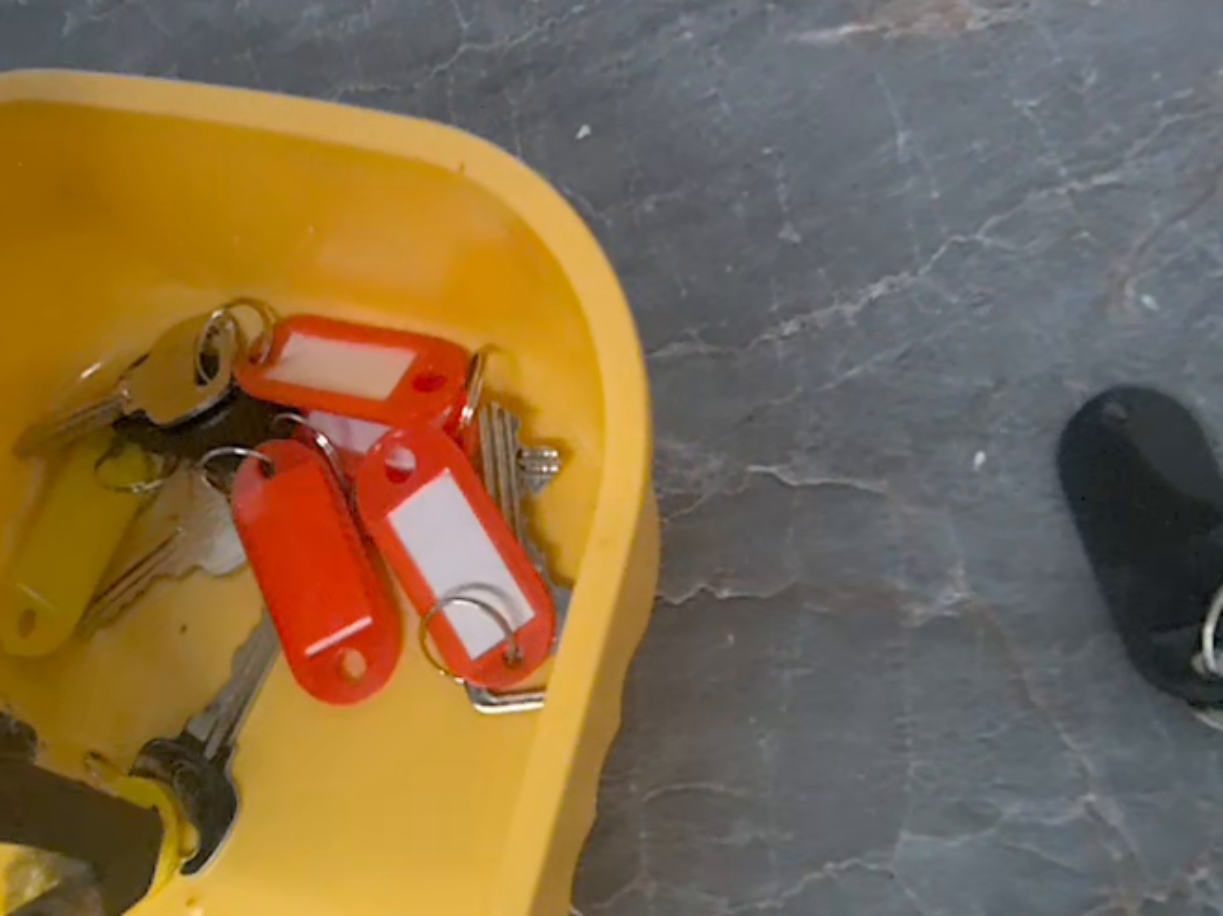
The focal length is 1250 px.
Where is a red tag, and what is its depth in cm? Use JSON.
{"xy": [328, 596], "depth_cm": 23.4}
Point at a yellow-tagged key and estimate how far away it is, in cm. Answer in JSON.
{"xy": [105, 473], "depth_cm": 26.3}
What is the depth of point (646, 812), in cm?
22.0
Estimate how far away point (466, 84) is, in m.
0.261
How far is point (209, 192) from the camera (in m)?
0.222
